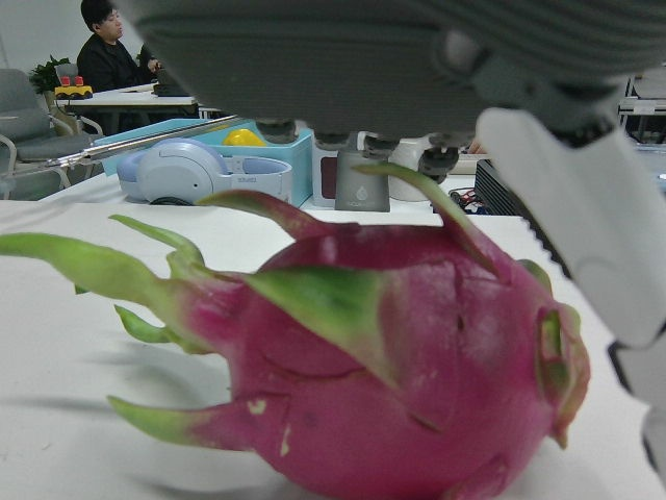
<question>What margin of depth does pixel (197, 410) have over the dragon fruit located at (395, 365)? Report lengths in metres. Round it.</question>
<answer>Approx. 0.03m.</answer>
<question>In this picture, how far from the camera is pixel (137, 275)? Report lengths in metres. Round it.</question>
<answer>Approx. 0.18m.</answer>
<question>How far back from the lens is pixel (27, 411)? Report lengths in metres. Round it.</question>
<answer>Approx. 0.23m.</answer>
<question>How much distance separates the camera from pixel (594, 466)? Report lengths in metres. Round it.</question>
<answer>Approx. 0.19m.</answer>
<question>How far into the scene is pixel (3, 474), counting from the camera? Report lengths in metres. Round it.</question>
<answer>Approx. 0.19m.</answer>
